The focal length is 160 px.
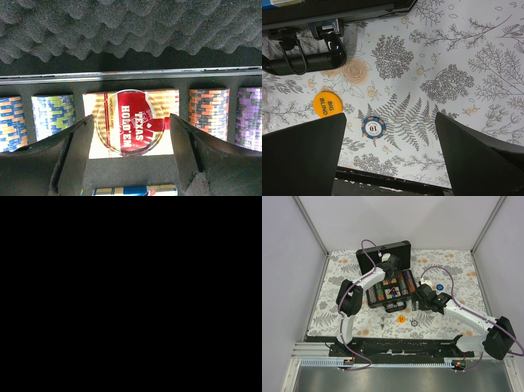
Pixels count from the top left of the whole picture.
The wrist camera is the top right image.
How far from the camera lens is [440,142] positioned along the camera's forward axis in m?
0.135

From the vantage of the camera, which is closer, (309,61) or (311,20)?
(311,20)

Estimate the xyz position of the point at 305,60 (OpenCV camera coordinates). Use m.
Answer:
(-0.118, -0.051, 0.217)

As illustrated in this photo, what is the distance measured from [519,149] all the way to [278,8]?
0.790 feet

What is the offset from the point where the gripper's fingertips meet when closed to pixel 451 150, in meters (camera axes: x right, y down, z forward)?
(0.043, 0.018, -0.039)

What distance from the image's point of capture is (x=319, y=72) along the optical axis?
0.247 meters

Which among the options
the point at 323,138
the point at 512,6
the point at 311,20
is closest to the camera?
the point at 323,138

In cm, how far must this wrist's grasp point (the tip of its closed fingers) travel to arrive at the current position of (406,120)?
11.1

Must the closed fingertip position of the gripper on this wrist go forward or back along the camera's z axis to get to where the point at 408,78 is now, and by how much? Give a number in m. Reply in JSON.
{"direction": "forward", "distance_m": 0.087}

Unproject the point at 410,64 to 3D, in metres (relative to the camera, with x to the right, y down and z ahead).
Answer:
(0.025, -0.049, 0.231)

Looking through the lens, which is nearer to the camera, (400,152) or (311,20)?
(311,20)

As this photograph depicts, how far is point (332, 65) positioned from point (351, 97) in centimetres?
5.6

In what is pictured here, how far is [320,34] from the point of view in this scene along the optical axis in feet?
0.613

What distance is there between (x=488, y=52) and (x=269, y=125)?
1.226ft

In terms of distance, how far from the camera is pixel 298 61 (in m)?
0.220

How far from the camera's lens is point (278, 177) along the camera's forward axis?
0.204 feet

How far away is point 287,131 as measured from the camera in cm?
7.5

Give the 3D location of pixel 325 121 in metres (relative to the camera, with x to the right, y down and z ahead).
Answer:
(-0.047, 0.016, 0.113)

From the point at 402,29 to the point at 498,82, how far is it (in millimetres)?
154

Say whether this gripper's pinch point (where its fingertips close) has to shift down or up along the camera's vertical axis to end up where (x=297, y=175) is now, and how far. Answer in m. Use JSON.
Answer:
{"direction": "down", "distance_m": 0.018}

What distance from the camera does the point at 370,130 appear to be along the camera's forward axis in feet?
0.865

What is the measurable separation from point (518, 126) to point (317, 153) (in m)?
0.278

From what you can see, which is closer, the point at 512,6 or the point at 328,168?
the point at 328,168

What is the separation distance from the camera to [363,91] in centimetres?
24.9

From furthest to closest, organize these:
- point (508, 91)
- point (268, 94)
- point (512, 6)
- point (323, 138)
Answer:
point (268, 94), point (508, 91), point (512, 6), point (323, 138)

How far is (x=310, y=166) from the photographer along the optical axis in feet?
0.277
